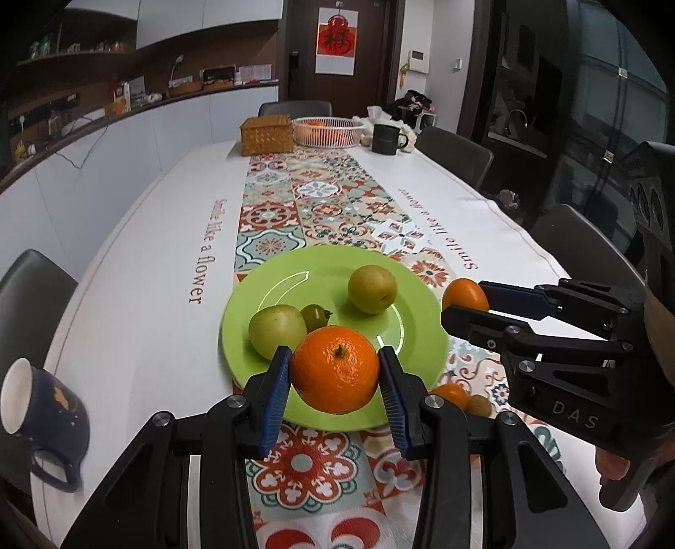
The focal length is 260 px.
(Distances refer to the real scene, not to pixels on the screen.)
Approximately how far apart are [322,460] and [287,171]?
1.909 ft

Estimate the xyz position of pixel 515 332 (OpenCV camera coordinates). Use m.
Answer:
(0.080, 0.020, 0.094)

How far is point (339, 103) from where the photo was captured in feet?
6.059

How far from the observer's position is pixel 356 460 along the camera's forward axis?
0.166m

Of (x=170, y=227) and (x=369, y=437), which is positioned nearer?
(x=369, y=437)

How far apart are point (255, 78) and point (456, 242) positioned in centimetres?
191.3

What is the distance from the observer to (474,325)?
12.0 centimetres

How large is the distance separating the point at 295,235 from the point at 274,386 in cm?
30.8

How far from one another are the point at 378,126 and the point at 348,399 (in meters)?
0.832

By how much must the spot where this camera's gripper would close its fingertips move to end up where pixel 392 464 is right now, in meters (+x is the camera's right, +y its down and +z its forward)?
(0.046, 0.103, 0.033)

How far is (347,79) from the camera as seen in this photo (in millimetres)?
1694

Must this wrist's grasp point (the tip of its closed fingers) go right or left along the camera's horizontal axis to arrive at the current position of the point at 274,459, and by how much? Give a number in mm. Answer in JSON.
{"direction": "left", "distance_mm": 46}

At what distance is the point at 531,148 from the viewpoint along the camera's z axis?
1.689 metres

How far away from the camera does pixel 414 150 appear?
83.8 centimetres

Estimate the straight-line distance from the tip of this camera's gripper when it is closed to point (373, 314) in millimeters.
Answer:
141

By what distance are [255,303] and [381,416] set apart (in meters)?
0.160

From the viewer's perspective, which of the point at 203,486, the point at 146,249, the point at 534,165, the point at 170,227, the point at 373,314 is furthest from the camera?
the point at 534,165

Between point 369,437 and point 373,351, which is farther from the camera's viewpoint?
point 369,437

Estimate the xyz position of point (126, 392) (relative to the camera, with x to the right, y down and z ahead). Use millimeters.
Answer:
(-205, 103, 179)

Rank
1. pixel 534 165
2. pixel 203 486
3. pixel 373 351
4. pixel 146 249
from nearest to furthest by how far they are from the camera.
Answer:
pixel 203 486
pixel 373 351
pixel 146 249
pixel 534 165

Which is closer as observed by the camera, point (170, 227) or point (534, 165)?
point (170, 227)

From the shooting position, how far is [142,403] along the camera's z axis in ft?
0.576

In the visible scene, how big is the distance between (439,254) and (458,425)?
335 mm

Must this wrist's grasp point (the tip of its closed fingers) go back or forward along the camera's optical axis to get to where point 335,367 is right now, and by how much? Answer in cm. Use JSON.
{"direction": "back", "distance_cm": 3.7}

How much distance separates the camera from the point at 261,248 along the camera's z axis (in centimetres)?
34.6

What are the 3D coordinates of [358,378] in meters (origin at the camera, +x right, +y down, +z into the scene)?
(0.009, 0.035, 0.096)

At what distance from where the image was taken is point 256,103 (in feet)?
4.469
